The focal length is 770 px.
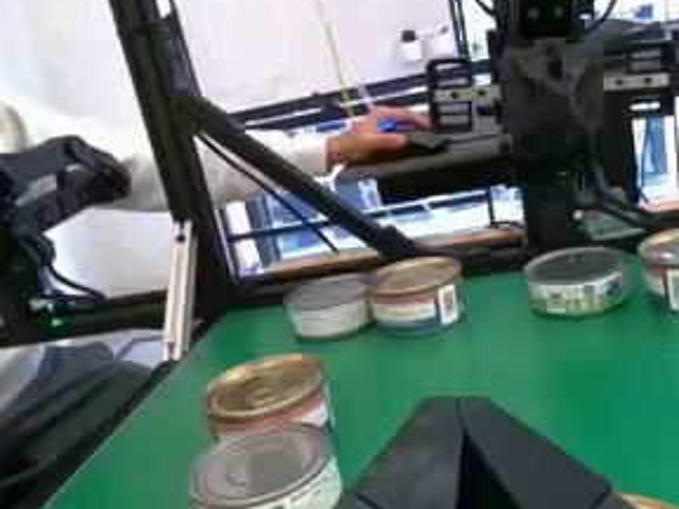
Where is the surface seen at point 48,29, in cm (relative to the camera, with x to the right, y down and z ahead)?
(-103.5, -80.0, 284.6)

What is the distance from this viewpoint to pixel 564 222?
732 millimetres

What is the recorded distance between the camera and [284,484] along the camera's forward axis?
1.345 ft

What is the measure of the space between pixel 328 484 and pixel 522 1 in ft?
1.222

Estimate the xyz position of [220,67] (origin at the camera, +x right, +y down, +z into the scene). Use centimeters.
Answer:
(-48.4, -76.7, 323.7)

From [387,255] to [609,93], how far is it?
11.41 inches

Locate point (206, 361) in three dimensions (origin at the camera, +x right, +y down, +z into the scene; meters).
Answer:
(-0.120, 0.098, 0.700)

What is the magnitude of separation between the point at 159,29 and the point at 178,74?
43 millimetres

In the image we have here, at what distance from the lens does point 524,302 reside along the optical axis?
2.165 ft

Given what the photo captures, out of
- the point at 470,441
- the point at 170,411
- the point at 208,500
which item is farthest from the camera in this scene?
the point at 170,411

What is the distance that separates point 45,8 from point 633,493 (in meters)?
2.900

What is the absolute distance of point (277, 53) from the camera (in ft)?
10.325

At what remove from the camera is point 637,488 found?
0.374 metres

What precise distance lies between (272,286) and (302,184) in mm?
124

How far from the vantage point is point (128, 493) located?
1.616 feet

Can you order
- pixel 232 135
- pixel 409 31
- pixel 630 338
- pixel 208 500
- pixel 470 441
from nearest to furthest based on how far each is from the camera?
pixel 470 441 < pixel 208 500 < pixel 630 338 < pixel 232 135 < pixel 409 31

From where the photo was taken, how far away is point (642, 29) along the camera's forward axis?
22.23 inches

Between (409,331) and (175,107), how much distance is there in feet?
1.037

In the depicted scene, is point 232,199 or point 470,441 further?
point 232,199

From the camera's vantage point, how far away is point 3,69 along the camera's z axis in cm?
268.5

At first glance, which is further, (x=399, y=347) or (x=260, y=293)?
(x=260, y=293)

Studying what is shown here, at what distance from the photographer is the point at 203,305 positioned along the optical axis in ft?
2.677

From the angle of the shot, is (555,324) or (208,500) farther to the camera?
(555,324)
